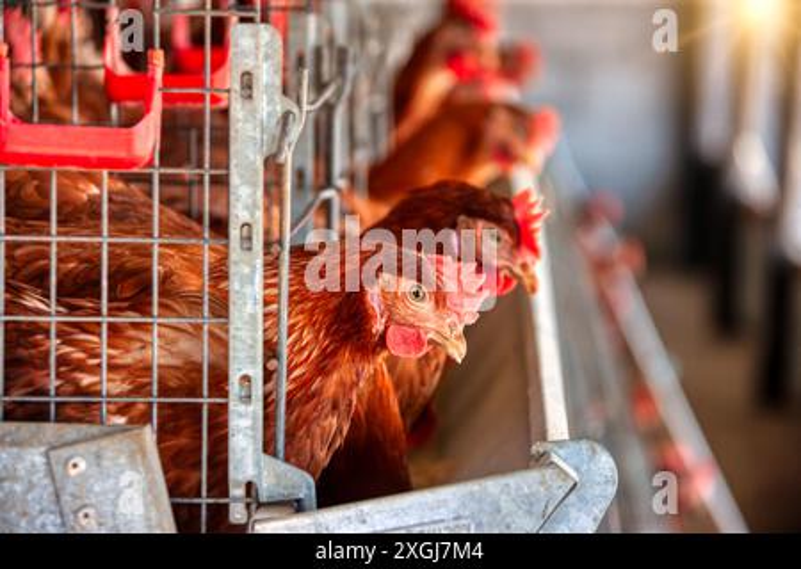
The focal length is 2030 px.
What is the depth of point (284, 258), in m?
1.596
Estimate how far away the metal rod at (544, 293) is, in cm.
214.4
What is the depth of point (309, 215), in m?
1.943
